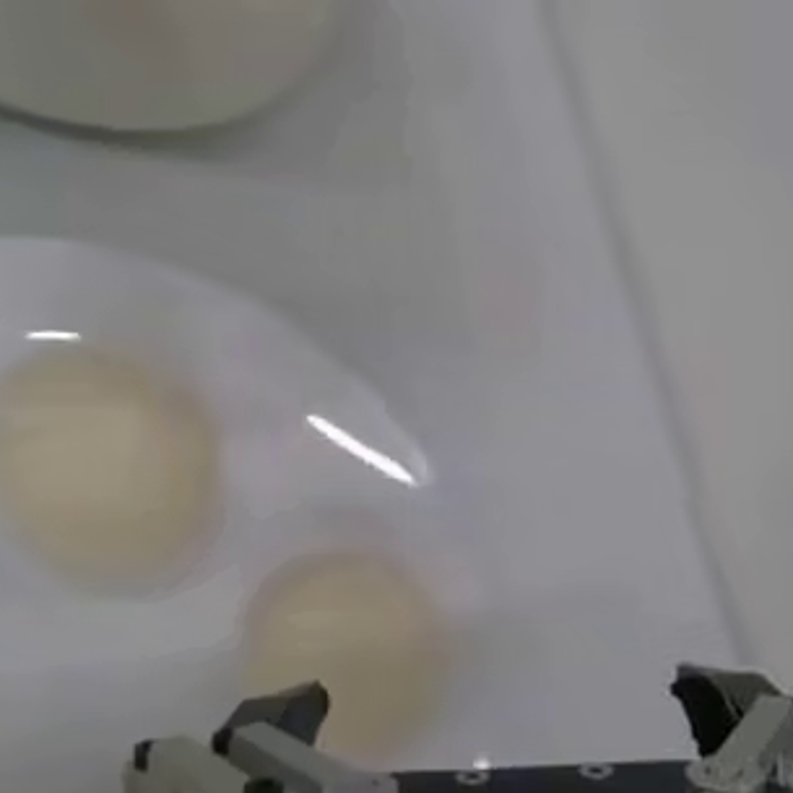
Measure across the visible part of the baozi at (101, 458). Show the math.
Actual size ~ 8.4 cm
Opposite edges: (41, 559), (152, 374)
Size in the image = sqrt((152 - 41)**2 + (559 - 374)**2) = 216 px
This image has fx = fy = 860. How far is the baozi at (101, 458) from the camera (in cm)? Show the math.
Distance = focal length * actual size / size in the image = 860 * 8.4 / 216 = 33.4 cm
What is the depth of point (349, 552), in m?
0.374
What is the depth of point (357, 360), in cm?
41.8
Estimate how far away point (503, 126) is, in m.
0.550
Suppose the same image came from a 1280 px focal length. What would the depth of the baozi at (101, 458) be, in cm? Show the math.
Distance = focal length * actual size / size in the image = 1280 * 8.4 / 216 = 49.8 cm
